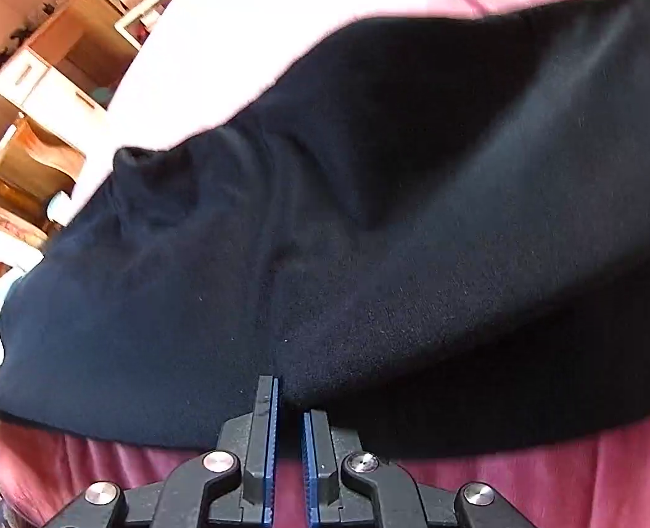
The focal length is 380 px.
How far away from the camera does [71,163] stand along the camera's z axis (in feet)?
4.03

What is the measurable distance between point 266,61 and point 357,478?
1.151 ft

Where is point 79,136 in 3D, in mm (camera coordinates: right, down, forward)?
(-1011, -561, 1292)

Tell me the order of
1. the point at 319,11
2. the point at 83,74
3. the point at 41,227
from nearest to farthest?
1. the point at 319,11
2. the point at 41,227
3. the point at 83,74

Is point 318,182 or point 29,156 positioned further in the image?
point 29,156

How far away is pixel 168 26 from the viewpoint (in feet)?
2.09

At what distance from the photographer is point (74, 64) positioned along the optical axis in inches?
68.36

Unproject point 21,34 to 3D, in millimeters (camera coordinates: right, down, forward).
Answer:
(-1569, -1294, 1259)

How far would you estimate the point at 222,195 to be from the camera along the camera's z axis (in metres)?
0.22

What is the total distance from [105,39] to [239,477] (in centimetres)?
246.8

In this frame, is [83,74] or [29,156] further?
[83,74]

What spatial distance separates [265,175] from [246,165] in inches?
0.65

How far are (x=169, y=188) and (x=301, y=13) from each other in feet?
0.84

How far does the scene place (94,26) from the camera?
1592 mm

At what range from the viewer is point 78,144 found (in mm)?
1284

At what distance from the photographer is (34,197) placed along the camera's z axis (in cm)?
140.3

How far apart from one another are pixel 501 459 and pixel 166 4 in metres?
2.03

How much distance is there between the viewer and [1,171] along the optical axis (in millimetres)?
1206

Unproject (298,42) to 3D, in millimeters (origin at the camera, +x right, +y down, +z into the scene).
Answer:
(-20, -208, 313)

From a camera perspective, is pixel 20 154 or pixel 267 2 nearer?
pixel 267 2

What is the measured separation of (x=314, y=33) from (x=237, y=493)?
0.36 metres

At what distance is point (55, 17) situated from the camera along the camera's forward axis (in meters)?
1.24

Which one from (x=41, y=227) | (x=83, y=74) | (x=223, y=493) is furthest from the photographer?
(x=83, y=74)
